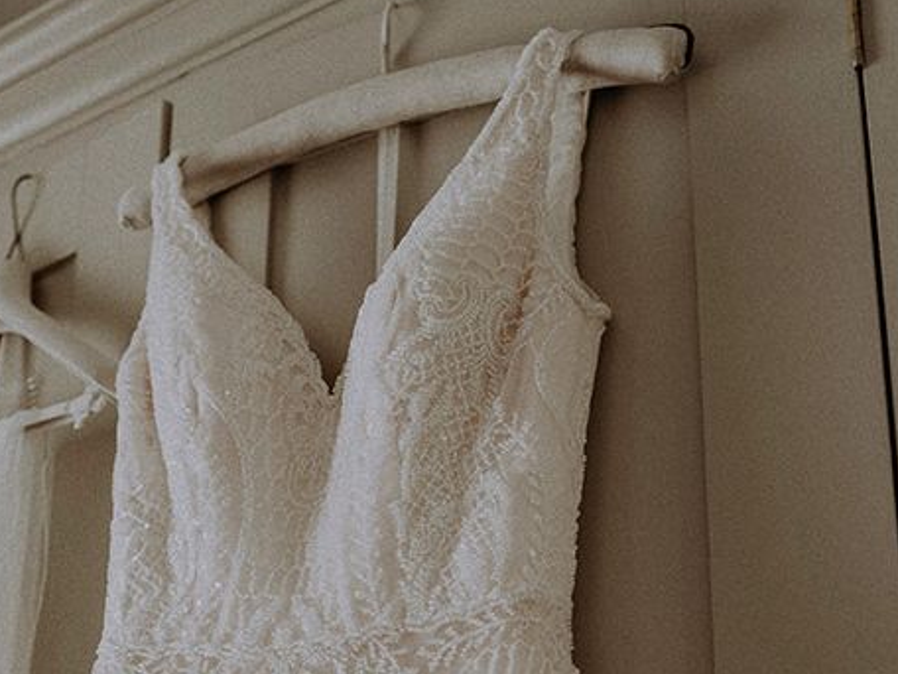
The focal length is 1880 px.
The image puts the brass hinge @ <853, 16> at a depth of 4 ft.
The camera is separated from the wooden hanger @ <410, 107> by 4 ft.
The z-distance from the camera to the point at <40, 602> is 5 ft.
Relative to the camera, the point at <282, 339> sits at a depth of 4 ft.
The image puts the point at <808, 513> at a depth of 4 ft.
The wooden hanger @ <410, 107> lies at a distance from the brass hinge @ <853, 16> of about 1 ft.
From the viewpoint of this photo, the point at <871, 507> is 4 ft away.
